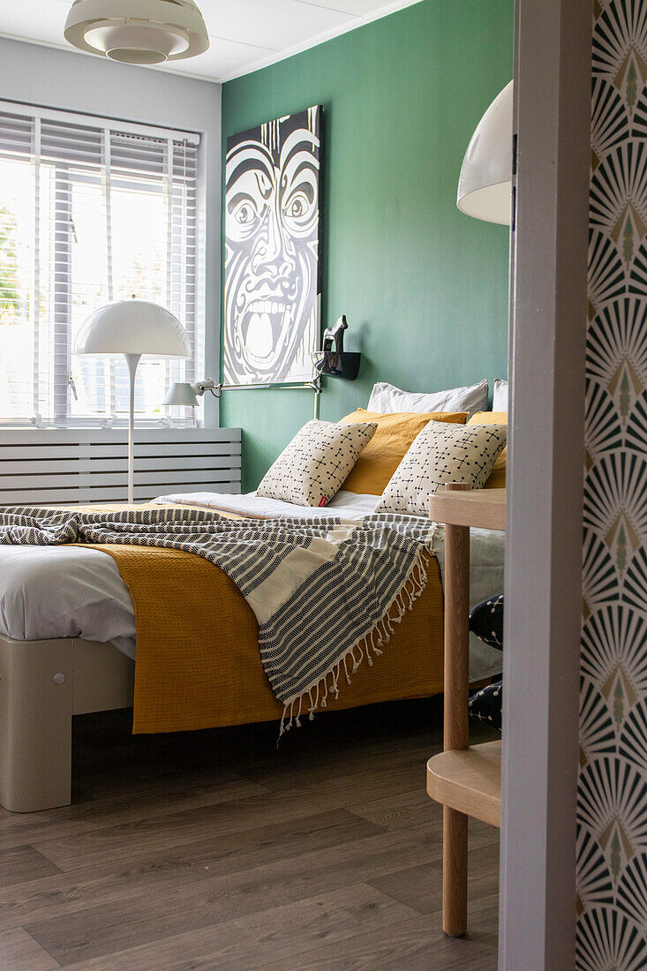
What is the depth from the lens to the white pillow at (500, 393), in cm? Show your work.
Opposite edges: (500, 379), (499, 412)
Actual size parallel to the image plane ≈ 12.4 cm
Size in the image = √((500 - 499)² + (412 - 379)²) = 33 px
Focal length ≈ 1000 px
Depth = focal length · actual size / size in the image = 1000 · 12.4 / 33 = 375.8 cm
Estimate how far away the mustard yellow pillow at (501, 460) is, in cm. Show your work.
Opposite edges: (487, 411), (487, 488)
Actual size parallel to the image plane ≈ 25.2 cm
Size in the image = 488 - 411 = 77 px
Depth = focal length · actual size / size in the image = 1000 · 25.2 / 77 = 327.3 cm
